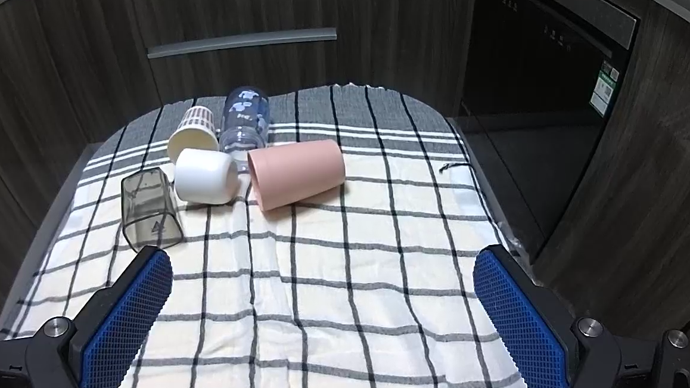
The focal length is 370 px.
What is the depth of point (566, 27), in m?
0.544
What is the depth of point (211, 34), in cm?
102.4
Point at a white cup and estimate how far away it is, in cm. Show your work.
Position in the image: (205, 176)
Edges: (175, 173), (238, 180)
Size in pixels = √((238 − 175)² + (180 − 173)²) = 63 px
True size ≈ 7.8 cm
Distance from the camera = focal length × true size / size in pixels = 370 × 7.8 / 63 = 45.8 cm
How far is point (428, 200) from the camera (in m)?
0.439
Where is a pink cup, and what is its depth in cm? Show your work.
Position in the image: (288, 174)
Edges: (252, 183), (342, 155)
Size in pixels = √((342 − 252)² + (183 − 155)²) = 94 px
True size ≈ 11.1 cm
Distance from the camera = focal length × true size / size in pixels = 370 × 11.1 / 94 = 43.7 cm
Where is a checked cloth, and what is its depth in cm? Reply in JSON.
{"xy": [322, 356], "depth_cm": 29.2}
